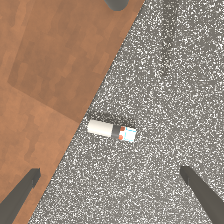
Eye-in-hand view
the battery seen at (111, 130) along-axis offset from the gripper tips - 6.1 cm
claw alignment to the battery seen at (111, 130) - right: 0.3 cm, up: 0.9 cm
